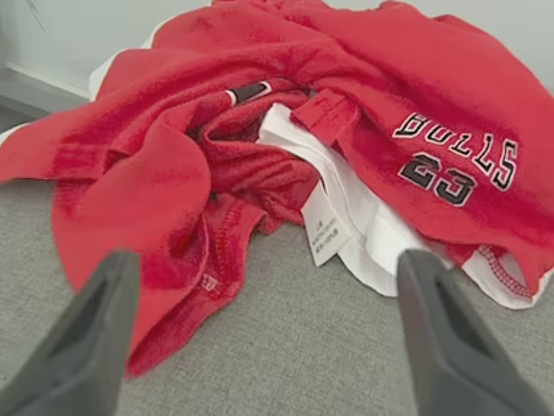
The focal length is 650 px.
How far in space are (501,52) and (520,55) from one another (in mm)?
358

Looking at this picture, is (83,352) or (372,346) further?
(372,346)

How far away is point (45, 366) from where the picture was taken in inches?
3.16

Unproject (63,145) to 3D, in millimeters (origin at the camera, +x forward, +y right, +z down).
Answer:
(305, -102, -30)

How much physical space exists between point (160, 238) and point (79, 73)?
69.2cm

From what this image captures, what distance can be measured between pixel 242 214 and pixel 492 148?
0.12 metres

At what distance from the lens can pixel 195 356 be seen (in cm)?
25.6

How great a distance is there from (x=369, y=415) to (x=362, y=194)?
9.4 centimetres

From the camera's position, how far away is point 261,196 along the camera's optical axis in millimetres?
304

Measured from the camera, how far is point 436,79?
31.4 cm

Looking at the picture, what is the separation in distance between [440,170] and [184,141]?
0.12 metres

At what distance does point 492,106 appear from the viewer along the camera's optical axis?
30.0 centimetres

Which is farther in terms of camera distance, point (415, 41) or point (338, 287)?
point (415, 41)

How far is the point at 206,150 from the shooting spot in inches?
11.30

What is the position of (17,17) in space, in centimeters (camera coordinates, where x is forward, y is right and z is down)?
(86.6, -35.3, -25.9)

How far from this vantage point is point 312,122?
30.1 cm

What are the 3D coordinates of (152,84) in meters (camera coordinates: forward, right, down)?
(0.309, -0.060, -0.059)

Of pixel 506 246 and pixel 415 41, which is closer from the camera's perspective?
pixel 506 246

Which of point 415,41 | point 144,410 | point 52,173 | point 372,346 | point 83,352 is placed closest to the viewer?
point 83,352

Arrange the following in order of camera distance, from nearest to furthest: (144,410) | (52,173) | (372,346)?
(144,410), (372,346), (52,173)

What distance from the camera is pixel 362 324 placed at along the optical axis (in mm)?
272

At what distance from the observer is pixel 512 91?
0.998 ft

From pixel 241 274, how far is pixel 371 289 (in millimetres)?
59
